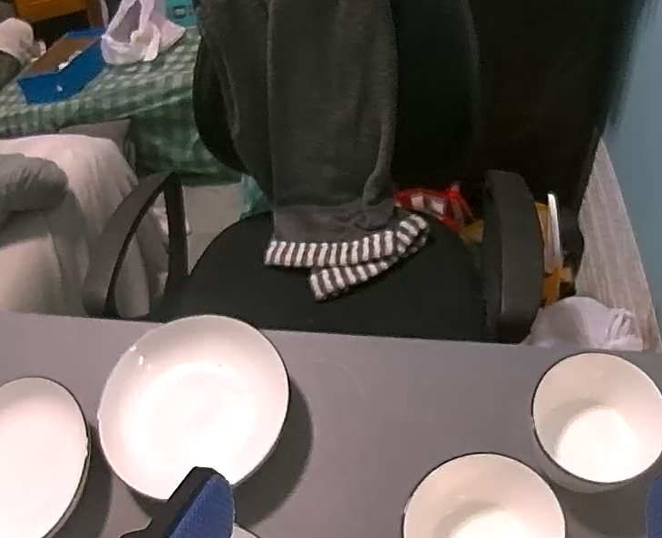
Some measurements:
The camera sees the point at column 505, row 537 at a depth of 33.5 cm.
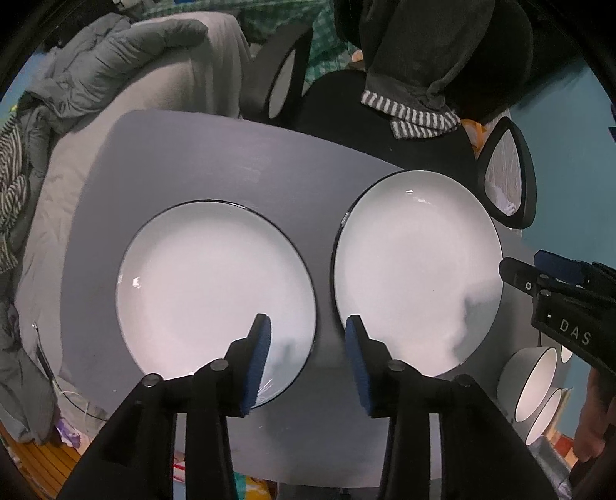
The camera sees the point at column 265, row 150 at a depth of 19.0 cm.
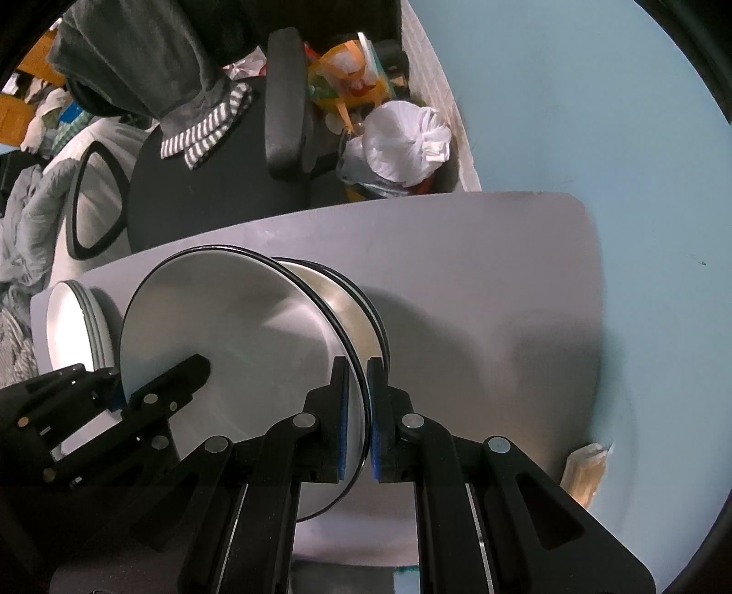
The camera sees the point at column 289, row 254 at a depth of 20.2 cm.
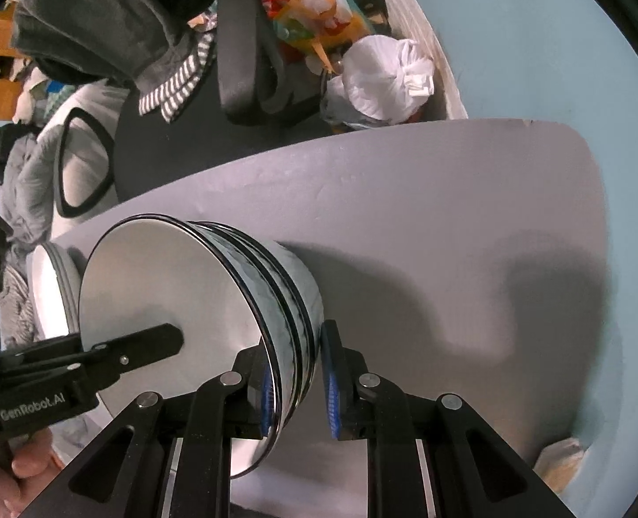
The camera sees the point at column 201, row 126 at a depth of 40.5 cm.
